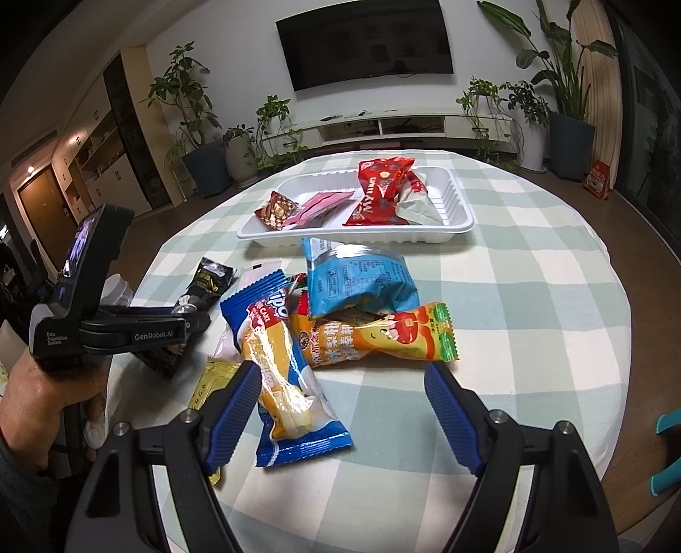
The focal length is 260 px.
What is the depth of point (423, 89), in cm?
157.3
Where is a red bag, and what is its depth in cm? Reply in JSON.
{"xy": [381, 177], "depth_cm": 29.0}
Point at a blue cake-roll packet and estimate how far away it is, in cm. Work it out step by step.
Pixel: (346, 275)
Edge pixels: (307, 278), (408, 271)
Span in the image = √((408 − 307)² + (278 − 271)²) = 101 px
Real span ≈ 7.7 cm
Depth = focal length × real span ÷ span in the image = 260 × 7.7 ÷ 101 = 19.8 cm
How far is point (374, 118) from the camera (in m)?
1.681
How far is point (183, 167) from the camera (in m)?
2.272
